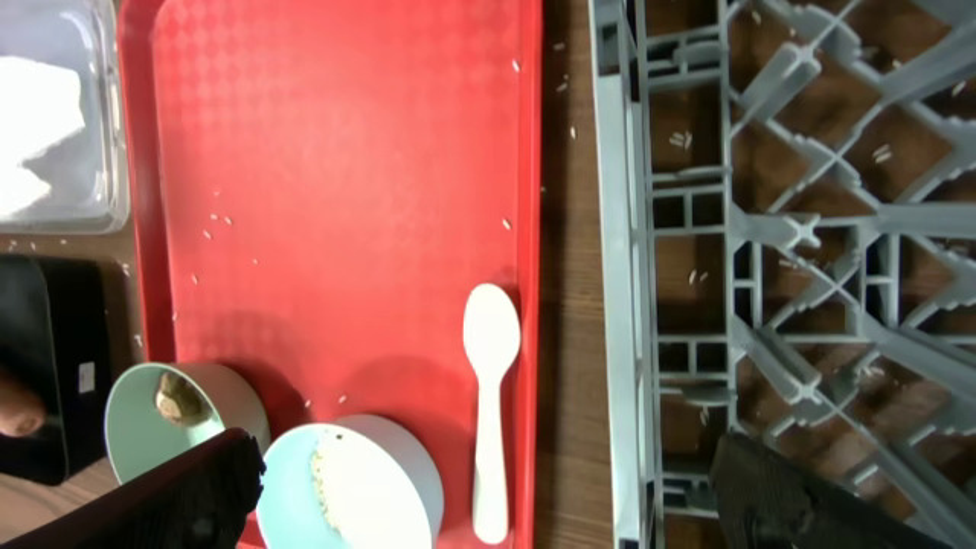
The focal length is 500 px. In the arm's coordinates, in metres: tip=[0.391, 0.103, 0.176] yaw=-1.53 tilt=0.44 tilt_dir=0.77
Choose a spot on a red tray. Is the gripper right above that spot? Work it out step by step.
Red tray: at (333, 116)
Where the gripper would land: (586, 305)
Offset right in the picture ≈ -0.157 m
Offset up in the picture ≈ 0.108 m
Picture right, in the arm's axes = (cos(yaw), sin(yaw)) = (cos(-1.53), sin(-1.53)) = (0.041, -0.999)
Picture up, in the arm's axes = (-sin(yaw), cos(yaw)) = (0.999, 0.041)
Move = offset right × picture right + offset up × picture up = -0.157 × (0.041, -0.999) + 0.108 × (0.999, 0.041) = (0.101, 0.161) m
New position = tip + move = (0.391, 0.103) + (0.101, 0.161) = (0.492, 0.264) m
Distance to move = √(0.101² + 0.161²) = 0.190 m
Lined up (within 0.02 m)? 0.190 ≥ 0.02, so no
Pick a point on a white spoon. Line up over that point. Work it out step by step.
White spoon: at (493, 333)
Where the gripper would land: (586, 305)
Offset right in the picture ≈ -0.050 m
Offset up in the picture ≈ -0.017 m
Picture right, in the arm's axes = (cos(yaw), sin(yaw)) = (cos(-1.53), sin(-1.53)) = (0.041, -0.999)
Picture up, in the arm's axes = (-sin(yaw), cos(yaw)) = (0.999, 0.041)
Move = offset right × picture right + offset up × picture up = -0.050 × (0.041, -0.999) + (-0.017) × (0.999, 0.041) = (-0.019, 0.049) m
New position = tip + move = (0.391, 0.103) + (-0.019, 0.049) = (0.372, 0.152) m
Distance to move = √((-0.019)² + 0.049²) = 0.053 m
Lined up already (within 0.02 m)? 0.053 ≥ 0.02, so no
